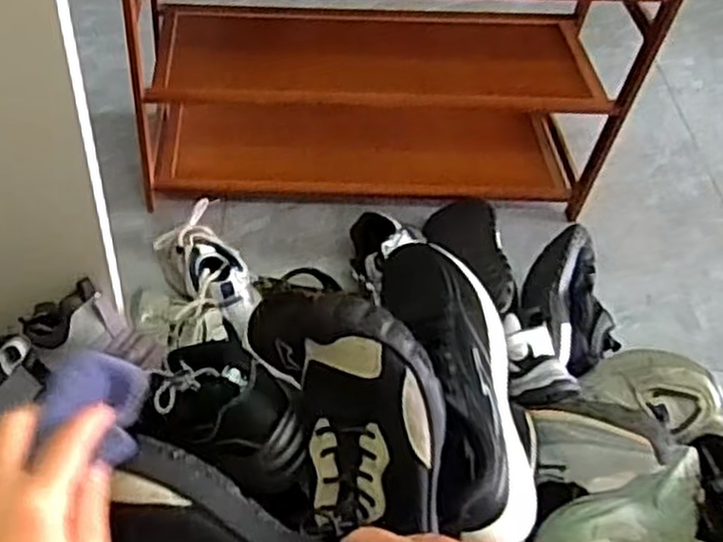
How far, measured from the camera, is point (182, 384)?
0.676 m

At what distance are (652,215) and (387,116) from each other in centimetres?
42.7

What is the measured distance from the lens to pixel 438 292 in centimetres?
77.9

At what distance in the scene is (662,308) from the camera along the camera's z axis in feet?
3.674

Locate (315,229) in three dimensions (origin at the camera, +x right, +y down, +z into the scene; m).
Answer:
(-0.073, -0.068, 1.130)

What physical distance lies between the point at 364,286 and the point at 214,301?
201 millimetres

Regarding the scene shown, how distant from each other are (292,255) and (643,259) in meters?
0.503

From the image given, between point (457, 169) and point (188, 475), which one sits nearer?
point (188, 475)

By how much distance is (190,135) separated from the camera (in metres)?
1.121

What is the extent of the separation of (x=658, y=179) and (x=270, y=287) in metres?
0.650

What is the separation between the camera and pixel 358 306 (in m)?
0.602

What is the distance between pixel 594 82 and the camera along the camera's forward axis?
3.408ft

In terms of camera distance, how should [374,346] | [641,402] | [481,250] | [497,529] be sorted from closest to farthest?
1. [374,346]
2. [497,529]
3. [641,402]
4. [481,250]

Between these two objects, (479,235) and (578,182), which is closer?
(479,235)

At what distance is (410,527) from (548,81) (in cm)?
65.1

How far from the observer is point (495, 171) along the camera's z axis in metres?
1.135

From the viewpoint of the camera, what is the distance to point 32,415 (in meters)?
0.386

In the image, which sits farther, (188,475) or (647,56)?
(647,56)

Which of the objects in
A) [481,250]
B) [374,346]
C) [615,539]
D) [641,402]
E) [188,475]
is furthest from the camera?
[481,250]

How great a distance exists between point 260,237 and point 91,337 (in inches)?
17.51

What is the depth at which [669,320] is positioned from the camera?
1.111 m

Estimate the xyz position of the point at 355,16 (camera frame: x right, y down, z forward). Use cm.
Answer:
(-1.1, -40.6, 115.7)

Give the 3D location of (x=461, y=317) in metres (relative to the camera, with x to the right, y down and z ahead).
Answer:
(0.092, 0.040, 0.779)
